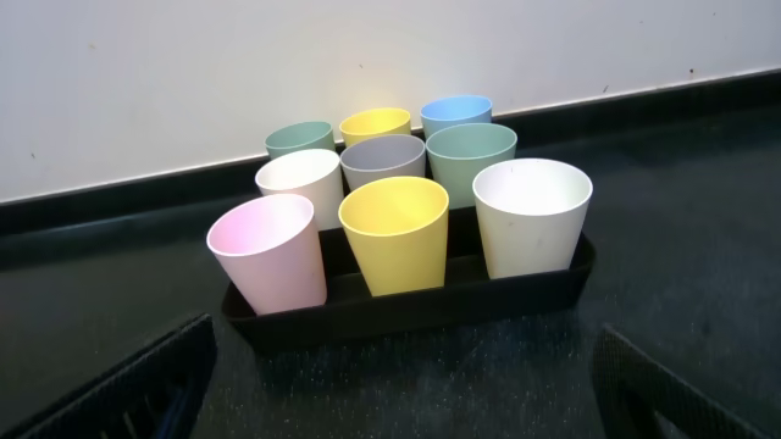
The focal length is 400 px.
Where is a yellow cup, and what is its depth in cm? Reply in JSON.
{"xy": [394, 209], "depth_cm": 31.7}
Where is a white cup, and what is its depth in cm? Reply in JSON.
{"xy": [532, 190], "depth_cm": 30.0}
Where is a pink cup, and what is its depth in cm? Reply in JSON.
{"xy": [277, 256], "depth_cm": 26.1}
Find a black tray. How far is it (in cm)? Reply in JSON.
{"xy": [476, 299], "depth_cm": 27.6}
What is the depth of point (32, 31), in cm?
43.8
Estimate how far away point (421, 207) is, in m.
0.306
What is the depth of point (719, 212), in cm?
35.3
